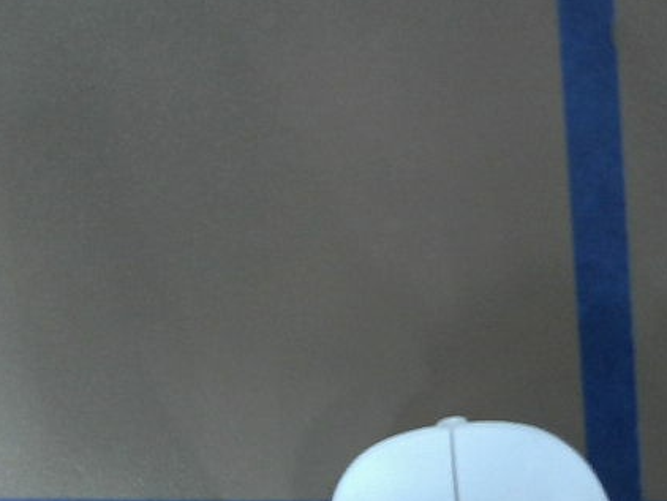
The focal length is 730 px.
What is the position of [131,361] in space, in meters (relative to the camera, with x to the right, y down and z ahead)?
(-0.047, 0.026, 0.178)

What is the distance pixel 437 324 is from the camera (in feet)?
0.515

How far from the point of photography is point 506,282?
15.1 cm

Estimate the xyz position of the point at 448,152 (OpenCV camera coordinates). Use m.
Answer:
(0.024, -0.020, 0.151)

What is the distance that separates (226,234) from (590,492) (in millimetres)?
93

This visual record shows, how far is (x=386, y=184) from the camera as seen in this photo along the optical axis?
15.6 cm

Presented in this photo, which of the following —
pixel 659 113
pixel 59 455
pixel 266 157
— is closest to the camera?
pixel 659 113

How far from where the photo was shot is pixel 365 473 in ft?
0.473

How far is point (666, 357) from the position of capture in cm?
14.6

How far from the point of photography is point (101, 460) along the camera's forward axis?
7.24 inches

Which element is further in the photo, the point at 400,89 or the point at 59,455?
the point at 59,455

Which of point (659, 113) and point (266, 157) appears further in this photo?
point (266, 157)

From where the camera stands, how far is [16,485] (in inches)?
7.53

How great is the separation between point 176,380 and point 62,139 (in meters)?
0.061

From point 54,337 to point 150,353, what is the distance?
0.083 ft

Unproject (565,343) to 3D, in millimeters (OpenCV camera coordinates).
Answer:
(48, 20, 150)

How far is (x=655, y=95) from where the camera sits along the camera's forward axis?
0.140 meters

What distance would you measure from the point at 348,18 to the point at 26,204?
0.291ft

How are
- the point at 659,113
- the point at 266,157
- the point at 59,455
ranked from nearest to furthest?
the point at 659,113 → the point at 266,157 → the point at 59,455

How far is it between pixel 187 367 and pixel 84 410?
0.097 ft

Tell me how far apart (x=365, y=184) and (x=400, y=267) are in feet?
0.064

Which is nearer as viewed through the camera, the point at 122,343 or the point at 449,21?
the point at 449,21

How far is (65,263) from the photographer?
180mm
